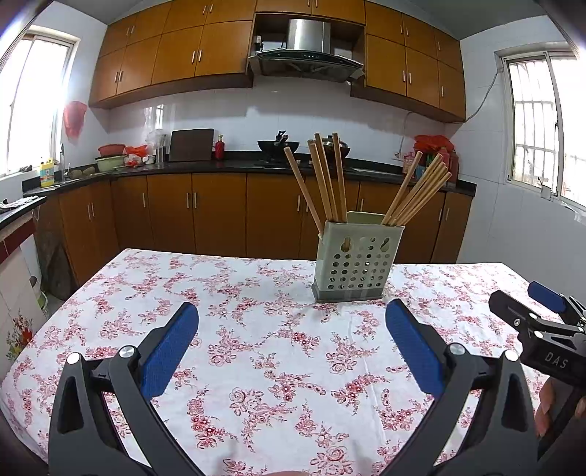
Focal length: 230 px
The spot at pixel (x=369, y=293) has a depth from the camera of 1.2ft.
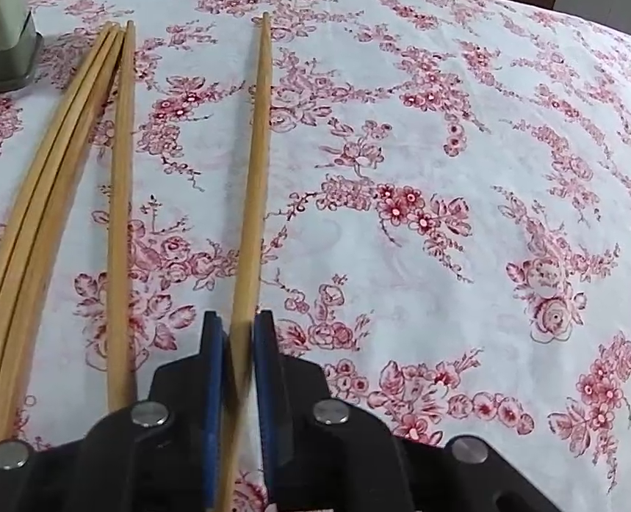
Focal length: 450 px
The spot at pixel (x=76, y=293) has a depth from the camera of 0.4ft.
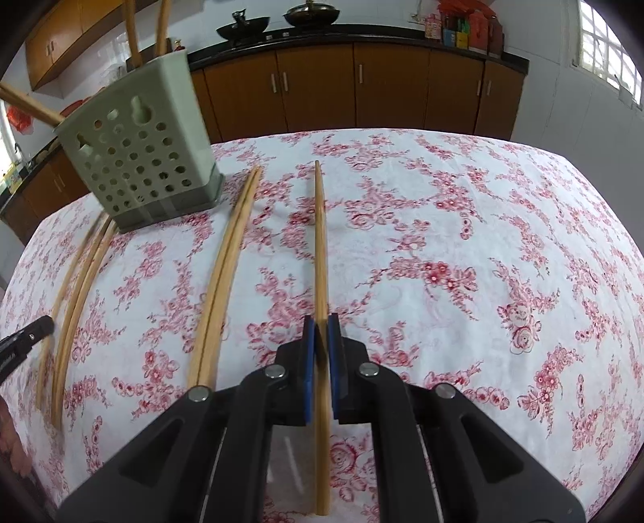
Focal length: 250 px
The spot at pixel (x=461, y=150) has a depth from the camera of 0.8ft.
